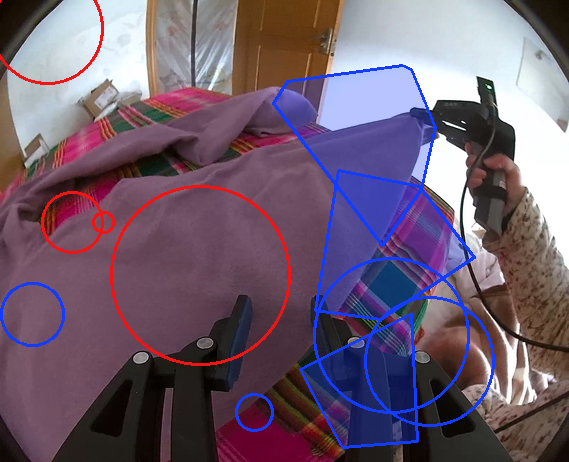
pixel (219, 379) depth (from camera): 6.3 cm
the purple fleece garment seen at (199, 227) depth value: 15.7 cm
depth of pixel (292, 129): 29.9 cm
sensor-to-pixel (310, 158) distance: 21.9 cm
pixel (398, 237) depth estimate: 19.5 cm
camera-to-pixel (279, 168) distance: 20.7 cm
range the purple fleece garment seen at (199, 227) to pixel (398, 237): 18.0 cm
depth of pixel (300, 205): 18.2 cm
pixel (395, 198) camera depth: 20.3 cm
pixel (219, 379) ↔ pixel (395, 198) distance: 21.8 cm
